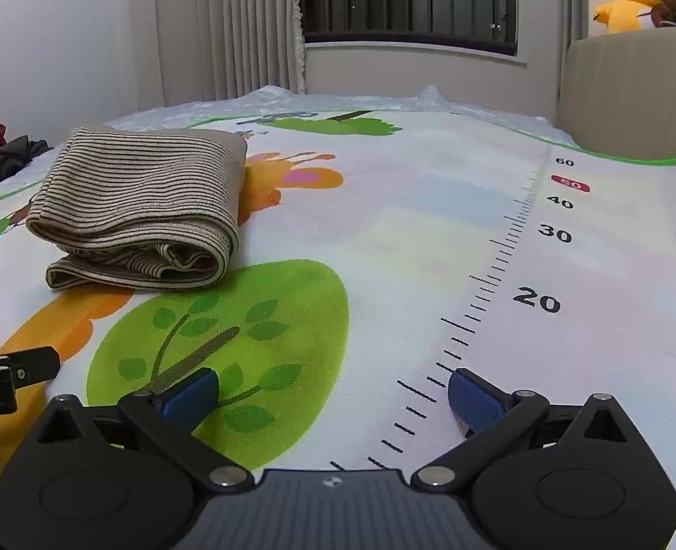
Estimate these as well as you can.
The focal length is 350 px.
<question>Any idea how far the surface at (152,76) is from the surface at (250,147)? Roughly is fine.</question>
<answer>Approx. 68 inches.</answer>
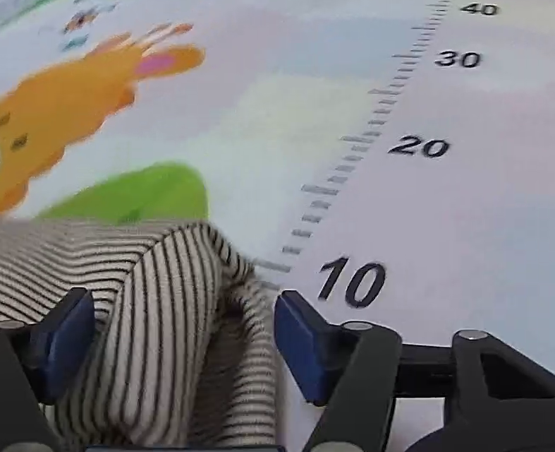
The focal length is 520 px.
<question>Any idea how far the surface at (19,11) is from the surface at (285,183)? Roughly is fine.</question>
<answer>Approx. 31 inches.</answer>
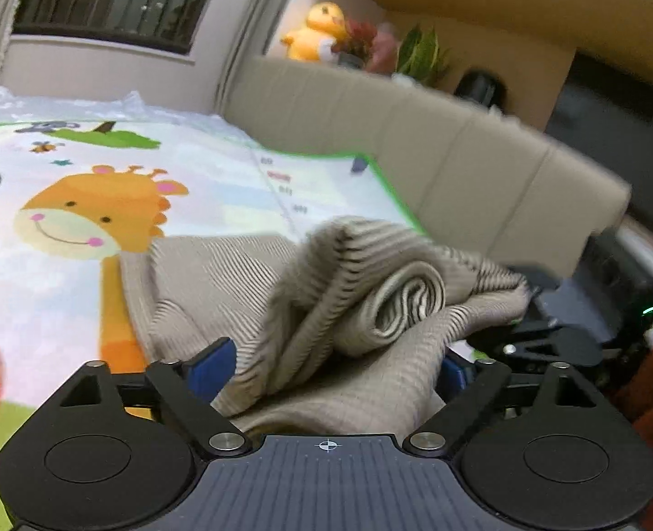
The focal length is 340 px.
<question>Any idea how far the surface at (512,19) is from the surface at (467,71)? Roughly is fine.</question>
<answer>Approx. 12 inches.</answer>
